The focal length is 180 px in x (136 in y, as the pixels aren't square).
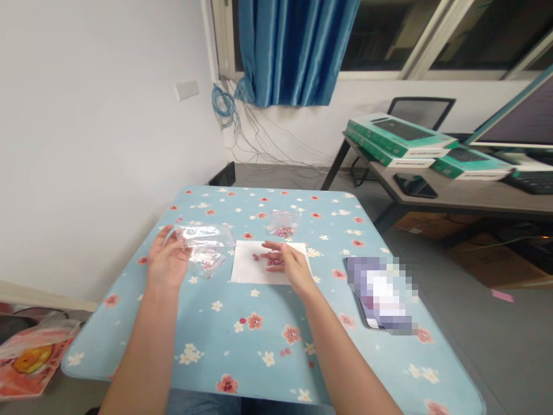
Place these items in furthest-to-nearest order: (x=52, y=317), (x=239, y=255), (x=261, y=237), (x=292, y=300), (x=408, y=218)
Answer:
(x=408, y=218) > (x=52, y=317) > (x=261, y=237) > (x=239, y=255) > (x=292, y=300)

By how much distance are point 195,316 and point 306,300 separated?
7.81 inches

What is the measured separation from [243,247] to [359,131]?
0.937 m

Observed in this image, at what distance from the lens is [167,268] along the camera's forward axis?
0.895 feet

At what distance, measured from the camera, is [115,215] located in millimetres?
537

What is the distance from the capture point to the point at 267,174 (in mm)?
2050

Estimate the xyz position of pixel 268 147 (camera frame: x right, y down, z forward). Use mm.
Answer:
(-112, -884, 2073)

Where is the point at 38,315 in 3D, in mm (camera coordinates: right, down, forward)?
(-1167, 710, 717)

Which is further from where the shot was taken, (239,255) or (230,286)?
(239,255)

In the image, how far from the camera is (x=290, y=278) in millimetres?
321

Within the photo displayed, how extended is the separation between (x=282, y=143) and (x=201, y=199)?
69.10 inches

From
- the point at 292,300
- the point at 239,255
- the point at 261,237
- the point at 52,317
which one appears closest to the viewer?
the point at 292,300

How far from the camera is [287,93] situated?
5.029 feet

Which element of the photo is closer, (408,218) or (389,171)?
(389,171)

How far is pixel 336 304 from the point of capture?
363 mm

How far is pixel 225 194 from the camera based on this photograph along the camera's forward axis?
61.2 cm

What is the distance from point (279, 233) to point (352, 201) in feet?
1.006

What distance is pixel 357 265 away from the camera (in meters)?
0.429

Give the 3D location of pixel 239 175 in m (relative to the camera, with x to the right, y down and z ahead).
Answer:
(-0.410, -0.455, 1.948)

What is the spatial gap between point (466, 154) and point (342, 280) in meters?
0.785

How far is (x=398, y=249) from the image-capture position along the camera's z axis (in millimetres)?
1392

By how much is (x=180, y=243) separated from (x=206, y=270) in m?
0.128

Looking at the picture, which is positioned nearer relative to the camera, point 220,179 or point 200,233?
point 200,233
